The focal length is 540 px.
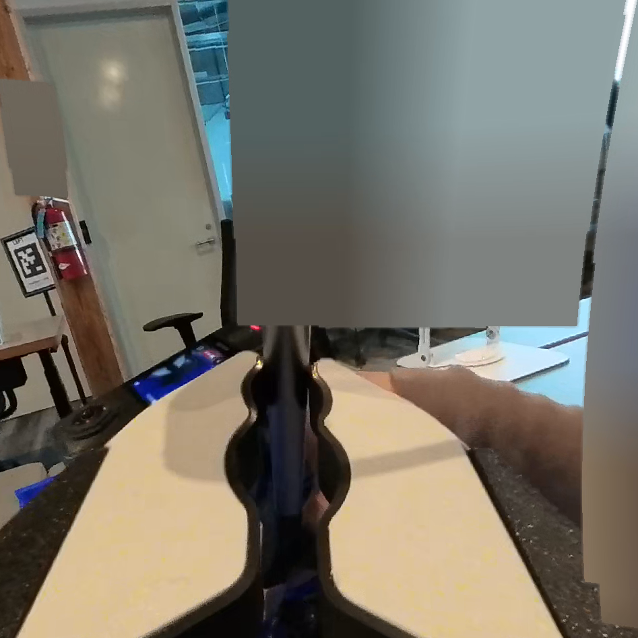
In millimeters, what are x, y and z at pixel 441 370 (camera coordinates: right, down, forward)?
(67, 33, 300)

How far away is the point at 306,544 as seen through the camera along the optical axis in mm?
270

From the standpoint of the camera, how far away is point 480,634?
60 mm

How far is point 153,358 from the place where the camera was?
405.0cm

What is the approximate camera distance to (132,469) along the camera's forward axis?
0.09 meters

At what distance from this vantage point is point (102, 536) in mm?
72

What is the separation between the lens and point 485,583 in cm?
6.7

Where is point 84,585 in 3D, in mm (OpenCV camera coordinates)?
(-30, 35, 64)

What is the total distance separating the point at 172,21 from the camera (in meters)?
3.93

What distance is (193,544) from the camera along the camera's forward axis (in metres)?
0.07

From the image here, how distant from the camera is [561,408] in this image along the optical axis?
0.955ft
